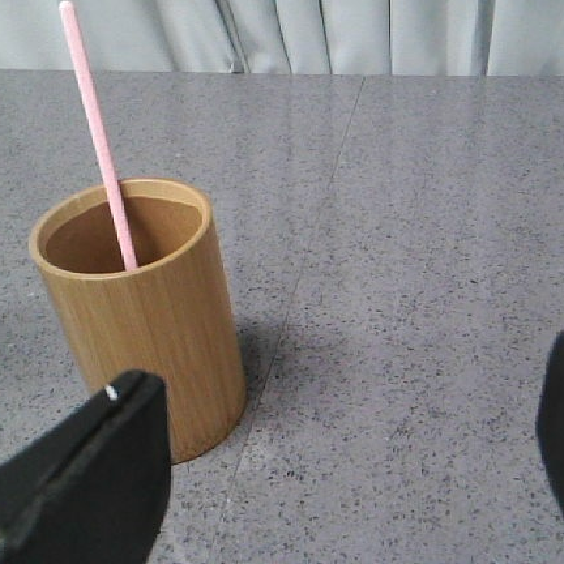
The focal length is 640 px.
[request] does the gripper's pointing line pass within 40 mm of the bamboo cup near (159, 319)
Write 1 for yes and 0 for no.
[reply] 0
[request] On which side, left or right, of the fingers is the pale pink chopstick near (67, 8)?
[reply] Left.
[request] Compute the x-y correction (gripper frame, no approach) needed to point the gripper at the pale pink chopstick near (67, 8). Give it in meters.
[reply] 0.132 m left, 0.064 m up.
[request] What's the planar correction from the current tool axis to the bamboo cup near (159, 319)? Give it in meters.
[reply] 0.083 m left, 0.064 m down.
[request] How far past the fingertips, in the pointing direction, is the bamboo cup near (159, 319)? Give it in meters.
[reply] 0.157 m.
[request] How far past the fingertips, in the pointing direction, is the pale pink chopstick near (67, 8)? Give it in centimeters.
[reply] 22.5 cm.
